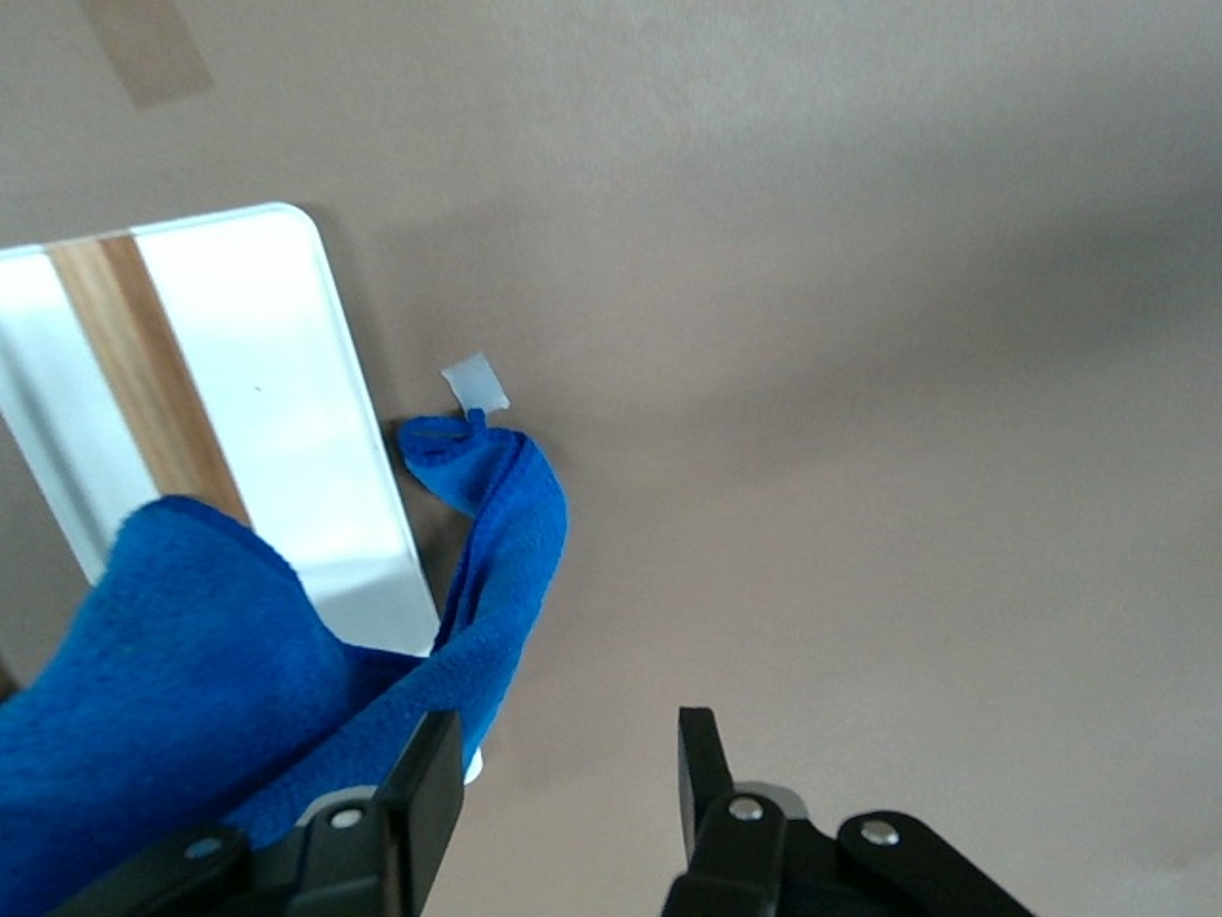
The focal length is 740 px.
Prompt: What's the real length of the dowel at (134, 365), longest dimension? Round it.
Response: I make the dowel at (134, 365) about 5cm.

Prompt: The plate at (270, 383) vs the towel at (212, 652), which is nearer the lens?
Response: The towel is closer.

